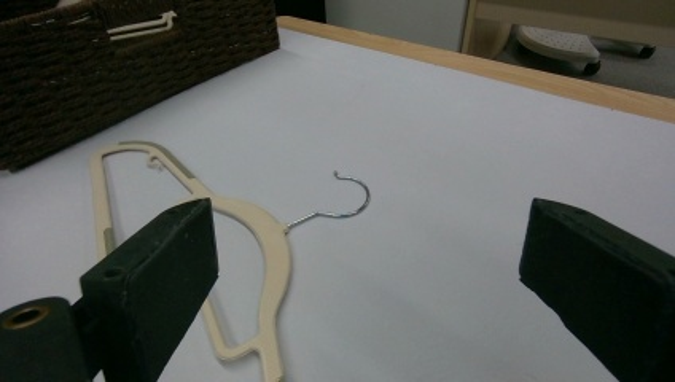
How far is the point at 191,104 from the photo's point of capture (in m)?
0.426

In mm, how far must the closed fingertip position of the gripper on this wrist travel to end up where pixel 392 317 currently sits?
125

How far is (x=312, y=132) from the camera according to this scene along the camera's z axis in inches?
14.25

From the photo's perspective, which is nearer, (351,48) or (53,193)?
(53,193)

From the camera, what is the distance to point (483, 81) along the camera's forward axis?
16.20 inches

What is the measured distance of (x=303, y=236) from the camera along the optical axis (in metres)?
0.264

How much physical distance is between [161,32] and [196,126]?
0.118m

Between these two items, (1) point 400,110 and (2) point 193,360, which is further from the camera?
(1) point 400,110

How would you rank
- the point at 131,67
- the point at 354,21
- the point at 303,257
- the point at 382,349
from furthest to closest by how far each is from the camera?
the point at 354,21 > the point at 131,67 > the point at 303,257 > the point at 382,349

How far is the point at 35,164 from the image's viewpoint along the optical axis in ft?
1.171

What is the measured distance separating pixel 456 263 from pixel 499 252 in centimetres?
3.2

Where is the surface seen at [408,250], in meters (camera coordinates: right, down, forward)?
(0.051, 0.043, 0.247)

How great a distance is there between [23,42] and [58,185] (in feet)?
0.434

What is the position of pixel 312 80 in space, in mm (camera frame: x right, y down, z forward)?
(-31, -143, 448)

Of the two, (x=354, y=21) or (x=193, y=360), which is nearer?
(x=193, y=360)

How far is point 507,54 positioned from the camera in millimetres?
1747

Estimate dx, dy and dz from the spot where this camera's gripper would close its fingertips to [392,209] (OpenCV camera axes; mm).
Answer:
(35, 8, 164)

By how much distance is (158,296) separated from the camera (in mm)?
68

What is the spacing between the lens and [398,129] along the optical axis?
354mm

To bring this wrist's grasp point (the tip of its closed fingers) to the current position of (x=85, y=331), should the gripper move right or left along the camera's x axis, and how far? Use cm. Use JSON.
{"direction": "left", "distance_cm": 5.2}

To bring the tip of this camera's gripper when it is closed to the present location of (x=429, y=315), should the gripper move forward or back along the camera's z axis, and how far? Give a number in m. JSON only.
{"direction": "forward", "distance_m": 0.099}

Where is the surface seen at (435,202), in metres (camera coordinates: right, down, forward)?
(0.079, 0.010, 0.277)

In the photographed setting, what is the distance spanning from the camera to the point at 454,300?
217 millimetres

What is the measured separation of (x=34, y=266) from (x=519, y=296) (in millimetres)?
348

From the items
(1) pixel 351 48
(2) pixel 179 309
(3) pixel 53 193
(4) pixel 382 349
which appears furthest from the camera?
(1) pixel 351 48

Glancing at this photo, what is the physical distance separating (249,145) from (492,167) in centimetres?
23.4

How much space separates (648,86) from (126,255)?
1.999m
